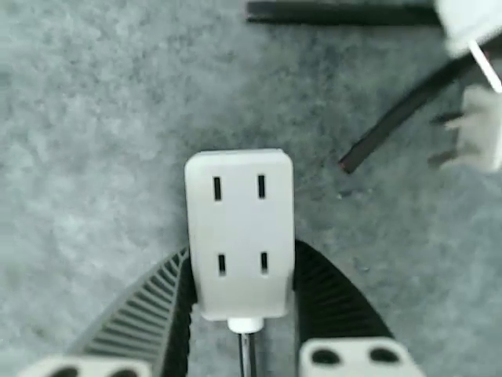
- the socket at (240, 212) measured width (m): 0.028
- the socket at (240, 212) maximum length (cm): 4.8
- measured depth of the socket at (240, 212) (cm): 9.3
